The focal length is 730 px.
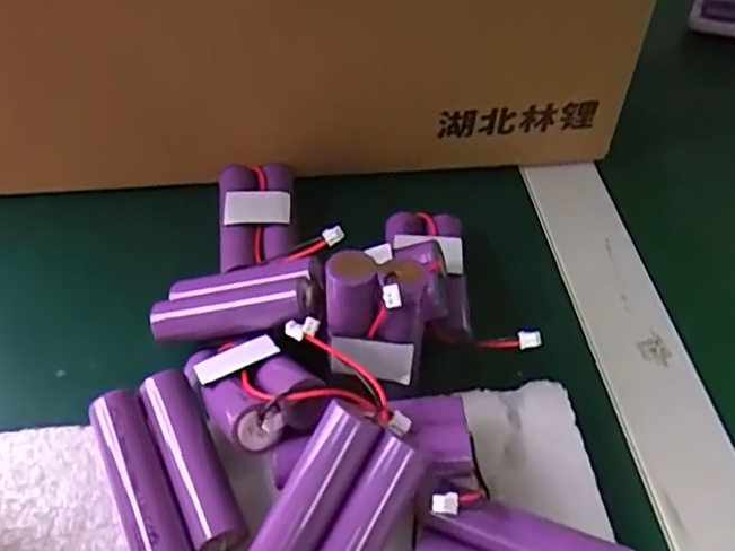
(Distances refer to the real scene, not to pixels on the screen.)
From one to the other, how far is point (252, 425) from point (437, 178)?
0.616 ft

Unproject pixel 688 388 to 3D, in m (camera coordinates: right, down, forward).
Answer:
(0.135, 0.048, 0.309)

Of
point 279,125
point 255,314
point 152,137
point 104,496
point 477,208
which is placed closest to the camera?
point 104,496

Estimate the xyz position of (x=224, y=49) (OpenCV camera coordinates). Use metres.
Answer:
(-0.067, -0.105, 0.340)

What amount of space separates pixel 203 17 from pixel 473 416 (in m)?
0.188

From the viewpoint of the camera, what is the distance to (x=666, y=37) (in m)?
0.488

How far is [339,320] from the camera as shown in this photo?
0.887ft

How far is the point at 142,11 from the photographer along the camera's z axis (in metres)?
0.255

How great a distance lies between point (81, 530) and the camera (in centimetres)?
25.0

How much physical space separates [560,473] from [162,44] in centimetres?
23.2

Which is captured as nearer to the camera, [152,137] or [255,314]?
[255,314]

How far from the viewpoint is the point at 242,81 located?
0.396 meters

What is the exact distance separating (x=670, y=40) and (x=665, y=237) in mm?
153

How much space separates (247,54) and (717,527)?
0.293 metres

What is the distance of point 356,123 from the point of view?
1.797 feet

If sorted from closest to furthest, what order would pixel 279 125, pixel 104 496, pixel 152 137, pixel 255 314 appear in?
pixel 104 496 → pixel 255 314 → pixel 152 137 → pixel 279 125

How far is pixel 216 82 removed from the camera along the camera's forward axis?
14.94 inches

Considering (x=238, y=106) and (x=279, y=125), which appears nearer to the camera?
(x=238, y=106)

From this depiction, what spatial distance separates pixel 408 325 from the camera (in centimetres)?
26.7

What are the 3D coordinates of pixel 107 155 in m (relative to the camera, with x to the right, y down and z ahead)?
(-0.153, -0.071, 0.430)

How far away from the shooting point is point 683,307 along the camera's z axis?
0.444 meters

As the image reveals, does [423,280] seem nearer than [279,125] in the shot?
Yes

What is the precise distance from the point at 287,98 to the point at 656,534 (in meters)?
0.320
